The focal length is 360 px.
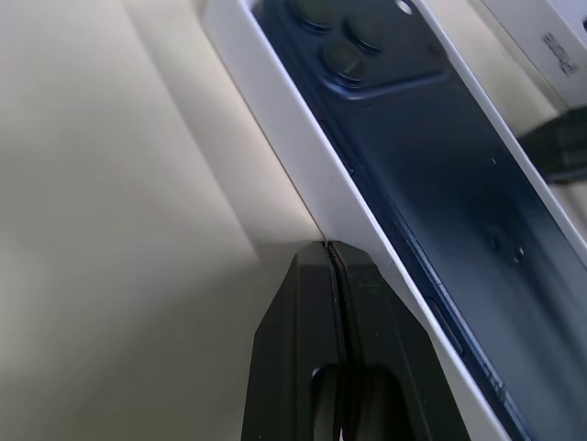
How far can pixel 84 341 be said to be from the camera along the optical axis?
0.075m

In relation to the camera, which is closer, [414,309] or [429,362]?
[429,362]

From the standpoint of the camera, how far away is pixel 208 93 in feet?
0.357

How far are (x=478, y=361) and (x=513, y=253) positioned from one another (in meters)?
0.039

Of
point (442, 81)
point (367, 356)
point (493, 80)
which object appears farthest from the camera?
point (493, 80)

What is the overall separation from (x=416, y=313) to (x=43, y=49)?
11.6 centimetres

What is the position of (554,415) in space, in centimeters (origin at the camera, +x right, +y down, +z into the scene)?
(7.0, 5.2, 9.6)

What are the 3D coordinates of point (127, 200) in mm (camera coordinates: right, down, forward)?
(-41, -6, 88)

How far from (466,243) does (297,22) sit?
0.257 feet

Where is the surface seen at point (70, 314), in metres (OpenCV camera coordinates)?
(-0.048, 0.019, 0.075)

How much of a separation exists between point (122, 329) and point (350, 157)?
6.8cm

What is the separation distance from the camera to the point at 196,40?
0.113 meters

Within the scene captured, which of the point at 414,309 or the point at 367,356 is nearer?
the point at 367,356

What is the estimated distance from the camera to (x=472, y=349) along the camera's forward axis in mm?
90

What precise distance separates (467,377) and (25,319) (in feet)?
0.326

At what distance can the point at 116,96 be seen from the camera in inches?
3.76

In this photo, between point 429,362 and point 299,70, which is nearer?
point 429,362

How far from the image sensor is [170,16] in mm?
112

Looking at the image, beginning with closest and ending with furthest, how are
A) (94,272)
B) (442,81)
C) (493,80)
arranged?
(94,272) < (442,81) < (493,80)

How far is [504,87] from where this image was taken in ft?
0.633

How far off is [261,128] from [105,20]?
54mm

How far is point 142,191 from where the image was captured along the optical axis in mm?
90

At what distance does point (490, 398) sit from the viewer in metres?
0.088
